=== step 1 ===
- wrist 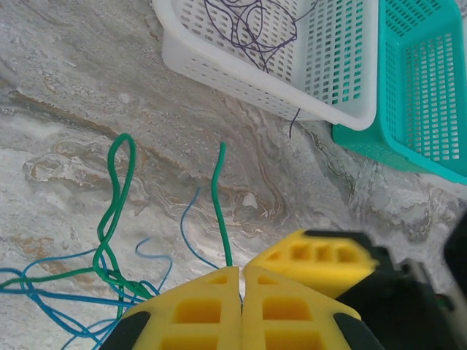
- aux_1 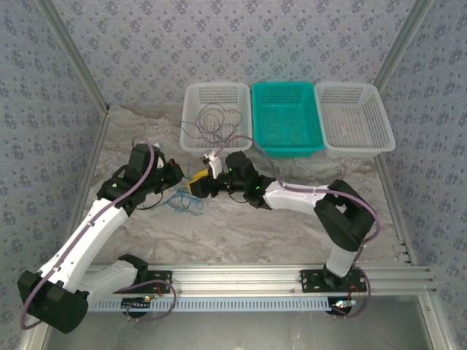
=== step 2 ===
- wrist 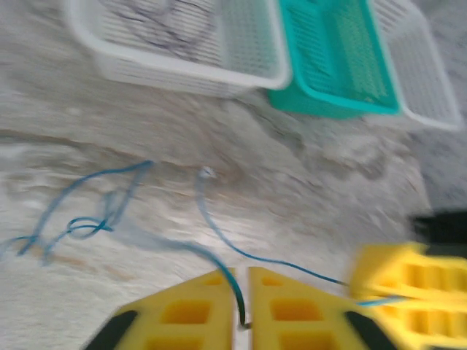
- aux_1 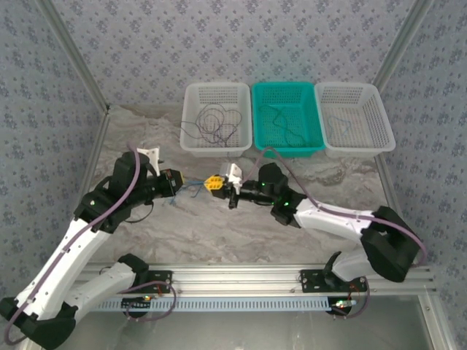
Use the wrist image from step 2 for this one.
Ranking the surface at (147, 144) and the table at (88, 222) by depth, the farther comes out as the surface at (147, 144).
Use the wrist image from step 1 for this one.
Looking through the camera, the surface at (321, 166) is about 42.3 centimeters away.
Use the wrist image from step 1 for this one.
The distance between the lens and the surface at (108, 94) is 27.5 centimeters.
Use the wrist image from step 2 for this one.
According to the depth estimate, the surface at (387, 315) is 12.7 centimeters from the camera.
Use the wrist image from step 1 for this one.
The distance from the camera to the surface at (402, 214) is 52.3 centimeters.
